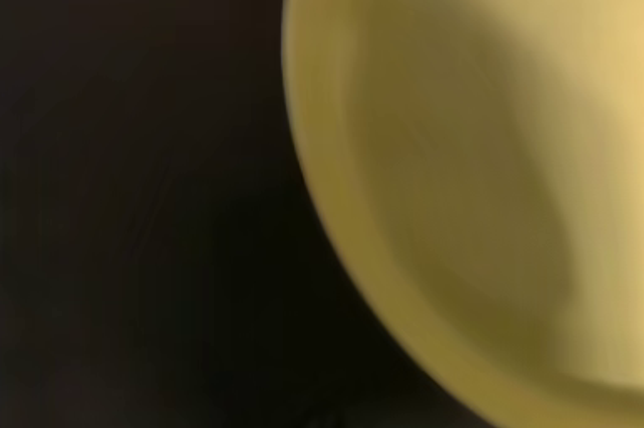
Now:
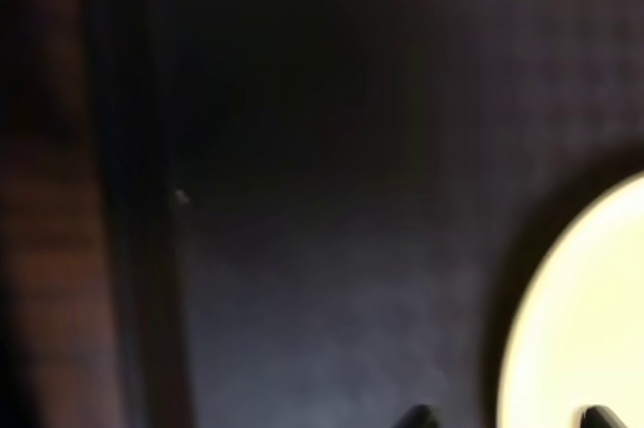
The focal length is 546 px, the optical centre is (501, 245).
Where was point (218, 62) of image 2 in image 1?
out of view
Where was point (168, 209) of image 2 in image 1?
out of view
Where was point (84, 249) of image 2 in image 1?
out of view
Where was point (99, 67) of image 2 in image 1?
out of view
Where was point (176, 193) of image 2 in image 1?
out of view
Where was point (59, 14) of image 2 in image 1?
out of view
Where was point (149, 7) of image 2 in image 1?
out of view
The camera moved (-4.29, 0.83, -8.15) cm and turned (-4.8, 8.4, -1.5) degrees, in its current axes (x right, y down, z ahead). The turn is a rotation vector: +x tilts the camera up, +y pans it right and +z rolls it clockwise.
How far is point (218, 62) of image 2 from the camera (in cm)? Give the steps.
Same point in image 1: out of view, so can't triangulate
Depth by eye ≈ 16.6 cm
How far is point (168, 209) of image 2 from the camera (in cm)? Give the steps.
Same point in image 1: out of view, so can't triangulate
Depth by eye ≈ 16.1 cm
